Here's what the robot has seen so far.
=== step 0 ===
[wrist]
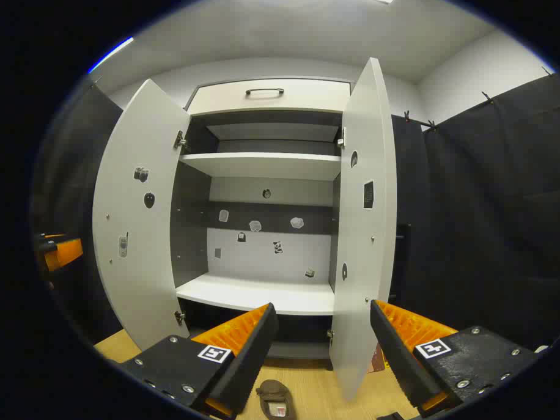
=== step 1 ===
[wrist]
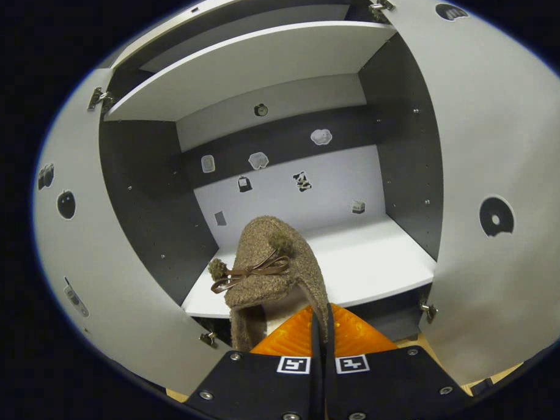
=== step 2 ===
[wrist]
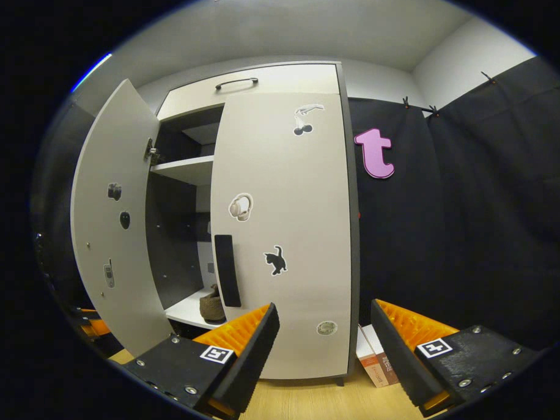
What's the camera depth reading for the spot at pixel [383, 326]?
Approximately 0.095 m.
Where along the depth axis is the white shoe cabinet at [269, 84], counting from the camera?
0.442 m from the camera.
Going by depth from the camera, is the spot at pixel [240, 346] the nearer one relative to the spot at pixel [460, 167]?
Yes
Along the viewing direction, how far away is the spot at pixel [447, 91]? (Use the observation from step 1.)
0.097 m from the camera.
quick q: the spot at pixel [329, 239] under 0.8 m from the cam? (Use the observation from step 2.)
Yes
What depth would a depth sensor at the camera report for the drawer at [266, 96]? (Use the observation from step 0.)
Maybe 0.510 m.
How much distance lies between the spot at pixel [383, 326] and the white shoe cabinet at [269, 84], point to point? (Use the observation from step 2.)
roughly 0.609 m
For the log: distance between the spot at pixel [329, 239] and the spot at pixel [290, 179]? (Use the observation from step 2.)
I get 0.162 m.
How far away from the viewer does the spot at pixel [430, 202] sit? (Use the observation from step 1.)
0.234 m or so.
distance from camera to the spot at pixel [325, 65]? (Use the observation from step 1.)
Close to 0.306 m.
